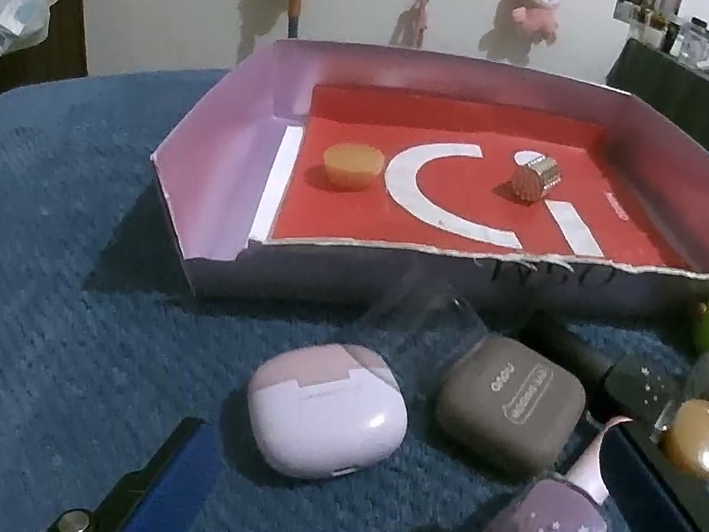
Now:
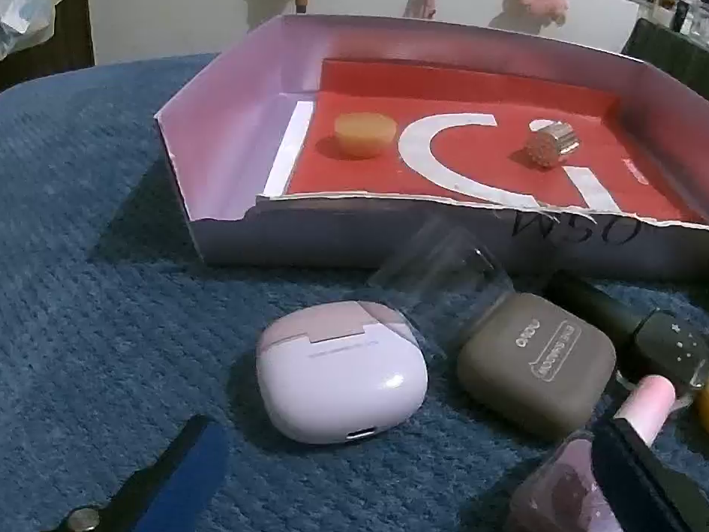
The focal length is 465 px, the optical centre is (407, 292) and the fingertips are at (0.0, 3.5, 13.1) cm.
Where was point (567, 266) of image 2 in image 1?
[544, 305]
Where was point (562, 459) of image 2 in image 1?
[530, 497]
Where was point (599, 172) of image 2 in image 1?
[581, 207]
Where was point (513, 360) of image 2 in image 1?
[488, 403]
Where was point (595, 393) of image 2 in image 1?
[564, 434]
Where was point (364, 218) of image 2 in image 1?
[350, 261]
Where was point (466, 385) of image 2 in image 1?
[443, 424]
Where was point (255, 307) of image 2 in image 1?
[245, 343]
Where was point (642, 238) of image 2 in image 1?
[617, 282]
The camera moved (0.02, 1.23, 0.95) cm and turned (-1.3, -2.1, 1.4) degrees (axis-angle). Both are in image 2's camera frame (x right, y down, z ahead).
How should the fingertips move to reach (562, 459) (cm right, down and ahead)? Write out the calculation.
Same point in image 1: (530, 497)
Lens distortion: too large to triangulate
Depth ≈ 11.9 cm
Right of the camera ≈ 4.4 cm
Down from the camera ≈ 4.7 cm
From the fingertips = (right, down, depth) − fingertips = (4.4, 4.7, 11.9) − (0.0, 3.5, 13.1) = (4.4, 1.2, -1.2) cm
Between the fingers? maybe
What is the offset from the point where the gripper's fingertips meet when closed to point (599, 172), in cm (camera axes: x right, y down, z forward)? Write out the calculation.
Same point in image 1: (581, 207)
Lens distortion: too large to triangulate
Depth ≈ 29.4 cm
Right of the camera ≈ 13.3 cm
Down from the camera ≈ -8.3 cm
From the fingertips = (right, down, depth) − fingertips = (13.3, -8.3, 29.4) − (0.0, 3.5, 13.1) = (13.3, -11.8, 16.3) cm
Between the fingers? no
